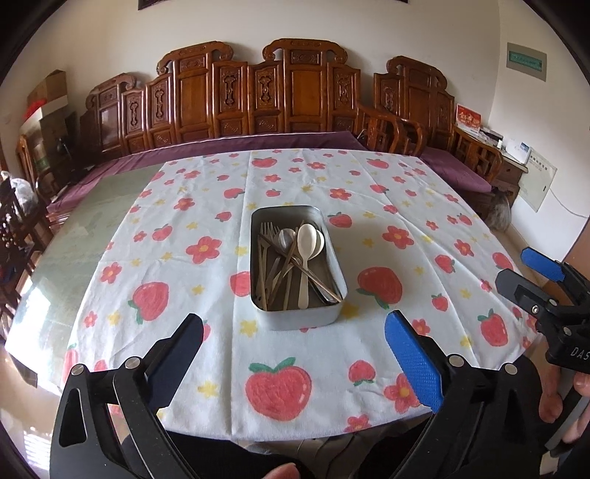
**Which sits closer to the camera, the point at <255, 137> or the point at <332, 320>, in this frame?**
the point at <332, 320>

**the camera and the point at <196, 98> less than 30in apart?**
nope

**Give an estimate of the distance between the point at <412, 322> and the point at <255, 137>. A rough figure will do.**
49in

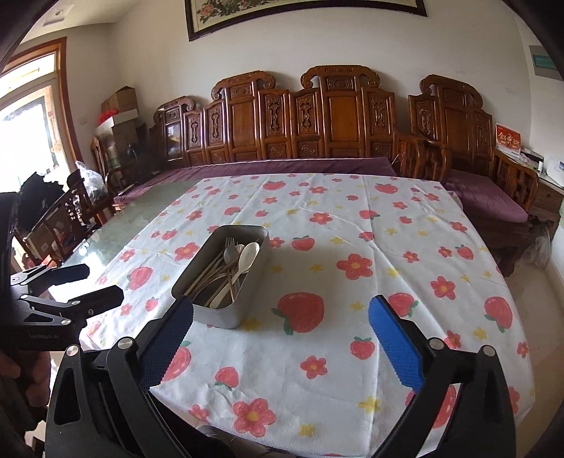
**Which sits closer to the camera, the point at <179, 94> or the point at <387, 341>, in this frame?**
the point at <387, 341>

**the camera and the point at <249, 191> less than 50in apart?**
yep

**Give an estimate of the distance between the point at <213, 285> and the point at <249, 191>. A rough figure will do.**
17in

